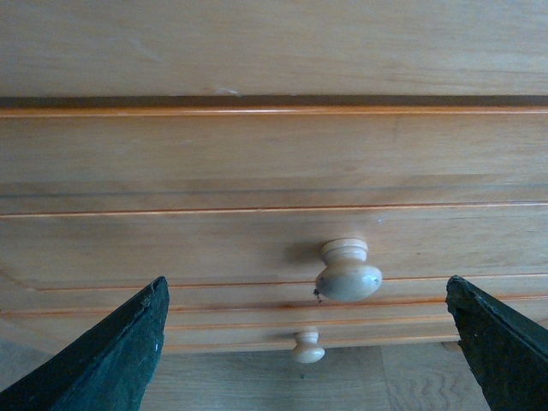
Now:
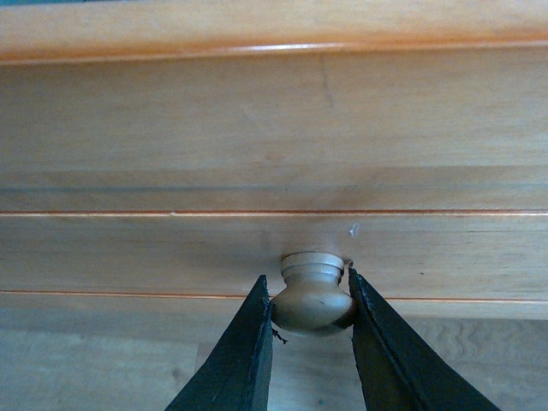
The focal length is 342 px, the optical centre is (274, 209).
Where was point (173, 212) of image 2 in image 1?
moved
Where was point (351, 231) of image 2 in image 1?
moved
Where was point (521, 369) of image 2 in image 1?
out of view
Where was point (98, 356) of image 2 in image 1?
out of view
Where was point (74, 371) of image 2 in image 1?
out of view
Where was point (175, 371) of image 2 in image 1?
out of view
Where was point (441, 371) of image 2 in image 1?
on the gripper
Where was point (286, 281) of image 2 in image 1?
on the gripper
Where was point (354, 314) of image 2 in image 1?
on the gripper
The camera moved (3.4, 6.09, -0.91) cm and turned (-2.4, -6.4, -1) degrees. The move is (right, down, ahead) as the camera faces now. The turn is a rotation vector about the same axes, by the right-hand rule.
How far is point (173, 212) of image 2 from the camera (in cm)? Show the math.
Same point in image 1: it moved, so can't triangulate
Depth ≈ 7.5 cm
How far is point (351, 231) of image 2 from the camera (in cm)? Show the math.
Same point in image 1: it moved, so can't triangulate
Depth ≈ 8.1 cm
